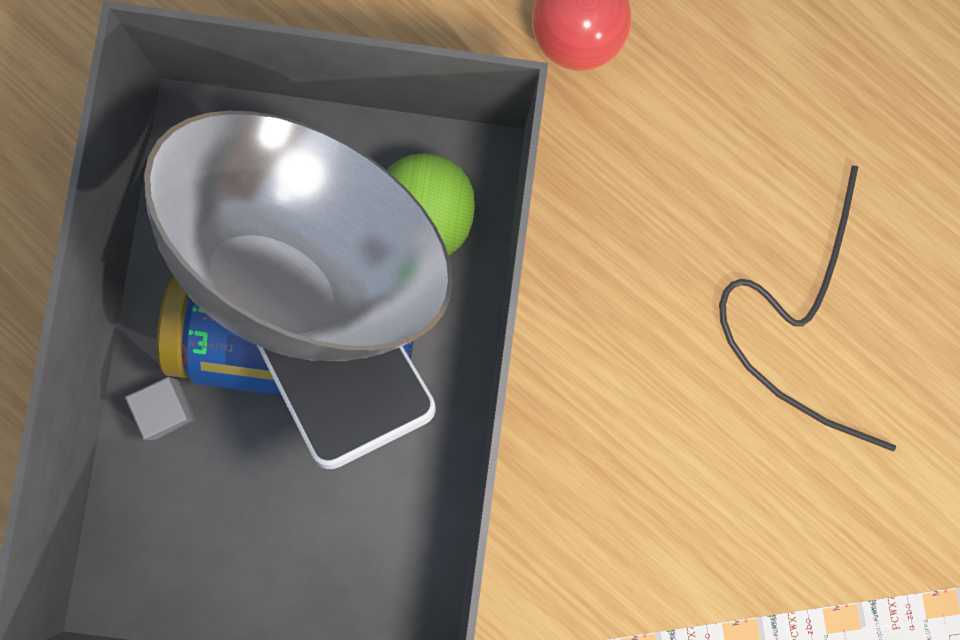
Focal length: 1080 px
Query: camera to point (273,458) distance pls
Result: 71.2 centimeters.
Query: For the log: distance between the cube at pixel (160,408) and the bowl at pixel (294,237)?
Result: 14.4 centimeters.
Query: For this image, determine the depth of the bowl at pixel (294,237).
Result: 64.7 centimeters.
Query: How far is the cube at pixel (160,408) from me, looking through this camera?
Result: 68.4 centimeters.
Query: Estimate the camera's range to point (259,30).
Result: 62.8 centimeters.
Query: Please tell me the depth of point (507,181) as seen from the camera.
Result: 74.1 centimeters.
